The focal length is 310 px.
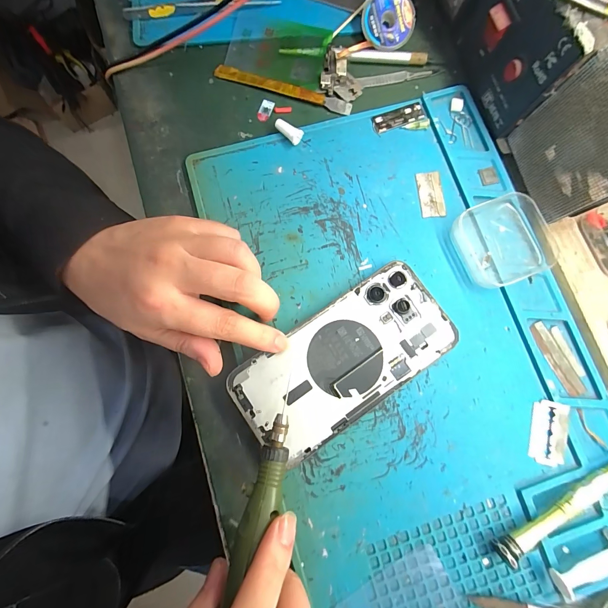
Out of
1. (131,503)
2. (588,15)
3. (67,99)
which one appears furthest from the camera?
(67,99)

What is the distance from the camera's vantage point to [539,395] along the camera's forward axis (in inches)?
8.94

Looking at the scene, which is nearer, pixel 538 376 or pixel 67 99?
pixel 538 376

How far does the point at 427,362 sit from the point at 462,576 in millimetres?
138

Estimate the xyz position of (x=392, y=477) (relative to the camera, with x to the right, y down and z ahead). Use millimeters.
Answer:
(60, 119, 215)

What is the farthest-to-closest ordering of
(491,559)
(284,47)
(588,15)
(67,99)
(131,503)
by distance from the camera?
(67,99) → (131,503) → (284,47) → (491,559) → (588,15)

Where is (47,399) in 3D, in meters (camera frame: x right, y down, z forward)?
(-0.207, 0.077, 0.244)

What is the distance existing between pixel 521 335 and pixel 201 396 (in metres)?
0.242

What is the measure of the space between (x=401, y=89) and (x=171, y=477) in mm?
480

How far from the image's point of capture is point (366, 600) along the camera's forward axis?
0.661 ft

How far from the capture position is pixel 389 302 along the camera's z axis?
22.7 centimetres

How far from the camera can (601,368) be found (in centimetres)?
23.9

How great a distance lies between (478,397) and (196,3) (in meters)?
0.396

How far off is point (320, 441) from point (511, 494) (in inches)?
5.39

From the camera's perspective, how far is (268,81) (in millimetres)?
255

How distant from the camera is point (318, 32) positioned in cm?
26.1

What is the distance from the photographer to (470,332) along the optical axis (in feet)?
0.766

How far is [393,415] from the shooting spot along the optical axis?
22.2 cm

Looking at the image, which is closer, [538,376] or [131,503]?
[538,376]

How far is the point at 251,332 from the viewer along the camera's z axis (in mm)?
195

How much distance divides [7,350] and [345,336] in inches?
9.21

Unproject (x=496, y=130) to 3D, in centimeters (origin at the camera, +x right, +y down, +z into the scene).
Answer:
(15.5, -14.1, 24.9)

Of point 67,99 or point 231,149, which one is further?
point 67,99
